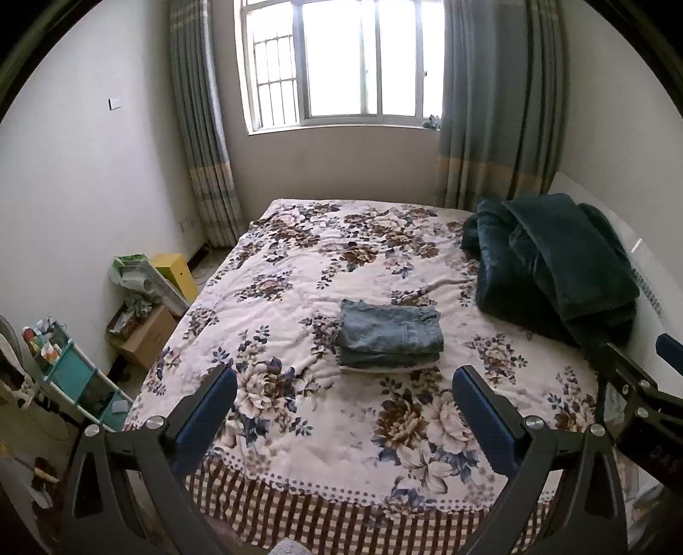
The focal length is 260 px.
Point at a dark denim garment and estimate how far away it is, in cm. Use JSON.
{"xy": [389, 336], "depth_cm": 76.3}
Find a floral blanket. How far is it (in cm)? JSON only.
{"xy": [331, 459], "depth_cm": 58.9}
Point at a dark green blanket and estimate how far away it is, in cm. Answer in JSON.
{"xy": [556, 274], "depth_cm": 75.4}
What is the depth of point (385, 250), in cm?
129.2
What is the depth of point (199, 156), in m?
1.718
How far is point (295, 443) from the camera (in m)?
0.623
